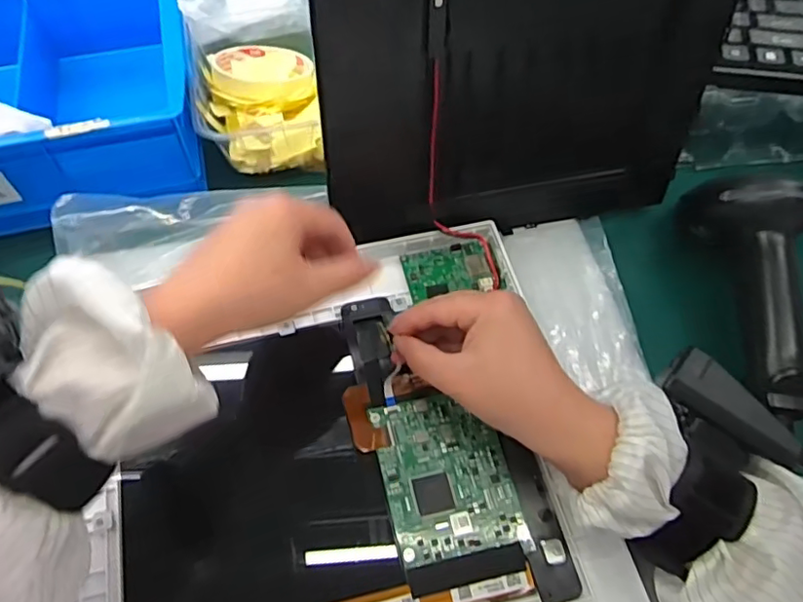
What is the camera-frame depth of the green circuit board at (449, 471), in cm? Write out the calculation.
Opposite edges: (431, 395), (466, 554)
Real size across the view ≈ 9.2 cm
Size in the image = √((466 − 431)² + (554 − 395)²) = 163 px
Focal length ≈ 590 px
Depth = focal length × real size / size in the image = 590 × 9.2 / 163 = 33.3 cm
